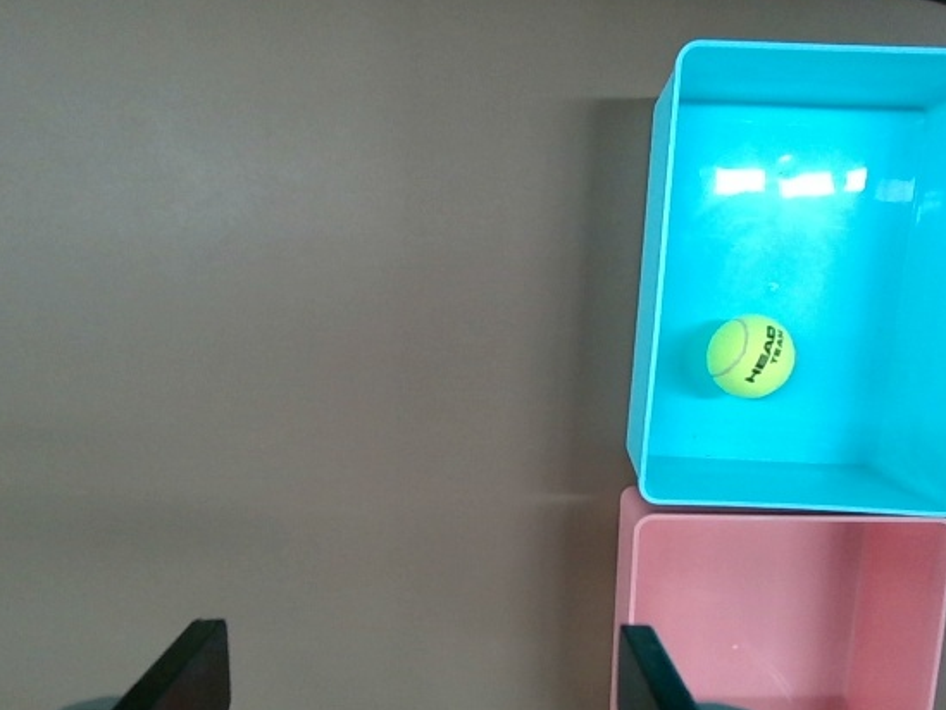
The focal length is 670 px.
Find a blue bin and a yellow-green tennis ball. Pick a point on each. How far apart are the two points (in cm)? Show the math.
Blue bin: pixel (834, 183), depth ≈ 54.6 cm
Yellow-green tennis ball: pixel (750, 355), depth ≈ 50.6 cm
Gap across the image ≈ 17.0 cm
Depth gap = 54.6 − 50.6 = 4.0 cm
Total distance = √(gap across the image² + depth gap²) = √(17.0² + 4.0²) = 17.5 cm
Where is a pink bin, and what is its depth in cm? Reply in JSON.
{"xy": [800, 619], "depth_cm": 60.9}
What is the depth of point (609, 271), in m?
0.56
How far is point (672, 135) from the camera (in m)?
0.45
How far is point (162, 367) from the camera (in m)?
0.59
